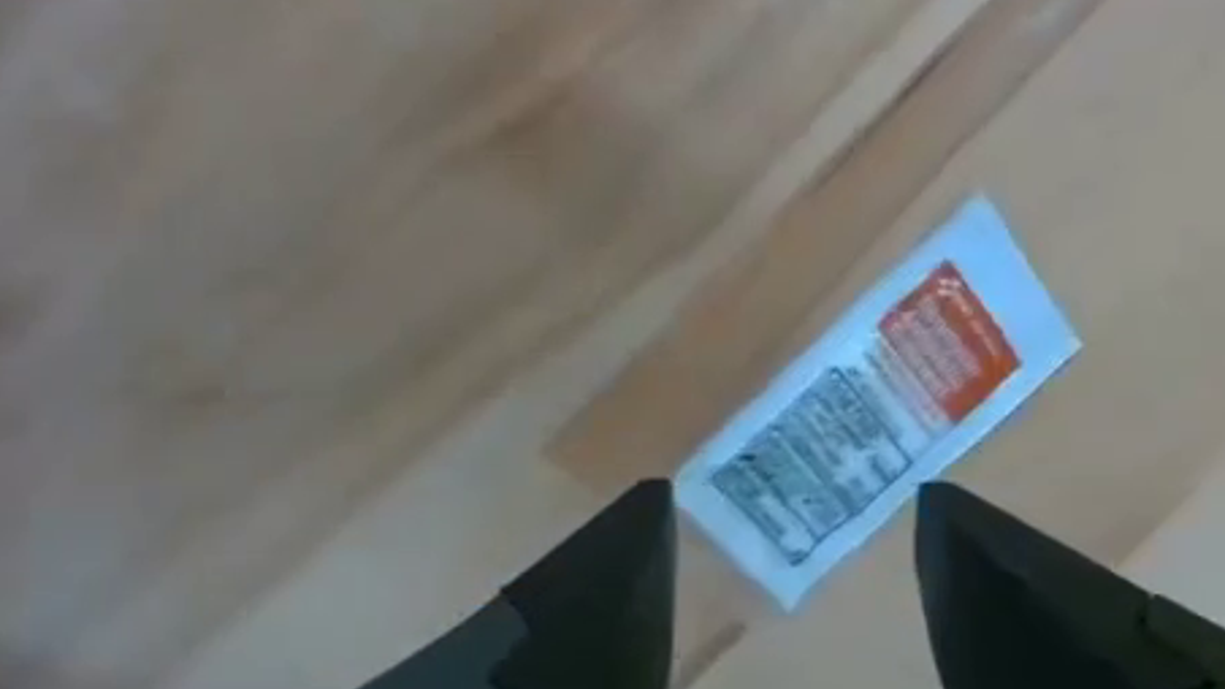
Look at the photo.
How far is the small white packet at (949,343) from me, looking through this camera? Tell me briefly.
Looking through the camera, the small white packet at (949,343) is about 128mm away.

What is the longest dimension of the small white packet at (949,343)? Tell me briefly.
The object referred to as the small white packet at (949,343) is roughly 61mm long.

